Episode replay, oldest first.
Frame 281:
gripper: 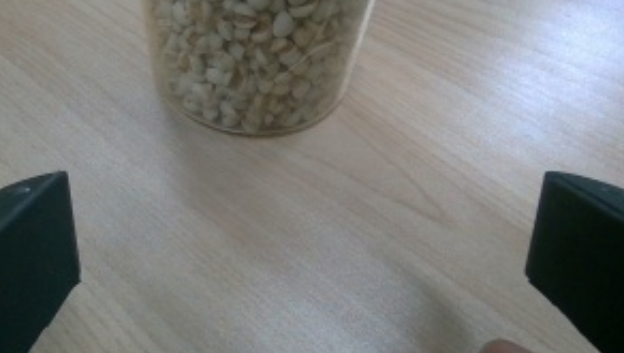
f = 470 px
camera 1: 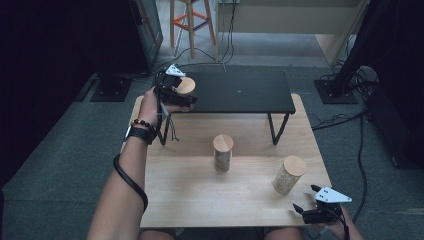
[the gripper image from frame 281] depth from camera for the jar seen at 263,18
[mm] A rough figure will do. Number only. 110
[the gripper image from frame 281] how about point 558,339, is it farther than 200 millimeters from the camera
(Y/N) N.
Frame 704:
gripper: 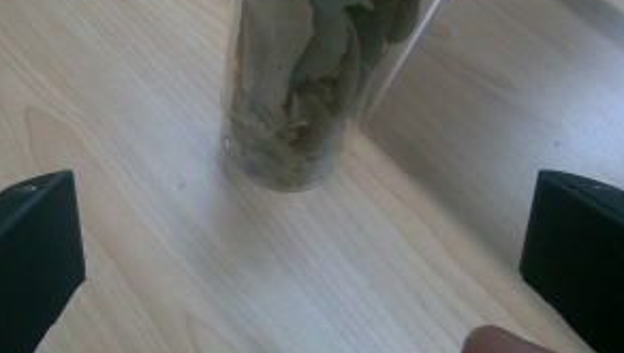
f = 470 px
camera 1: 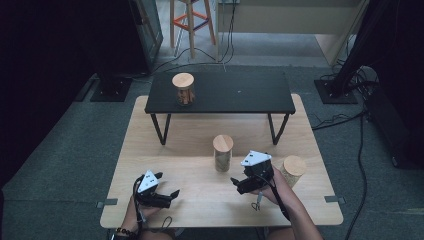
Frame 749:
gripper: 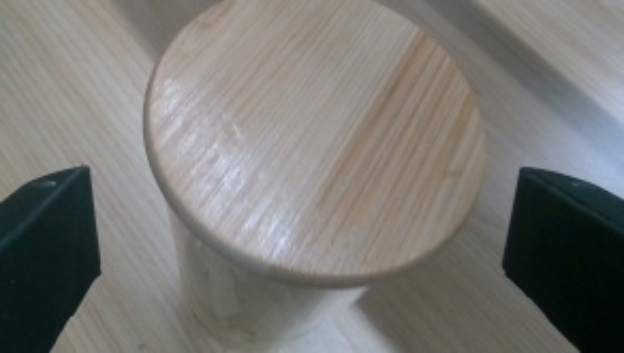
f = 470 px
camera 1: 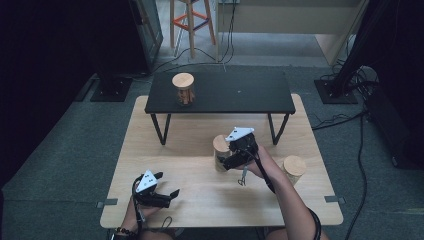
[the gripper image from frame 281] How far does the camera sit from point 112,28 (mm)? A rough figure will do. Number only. 164
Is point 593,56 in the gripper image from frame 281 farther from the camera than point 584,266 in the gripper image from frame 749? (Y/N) Y.
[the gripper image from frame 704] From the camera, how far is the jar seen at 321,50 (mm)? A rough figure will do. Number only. 149
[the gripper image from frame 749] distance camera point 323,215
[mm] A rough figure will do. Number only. 92
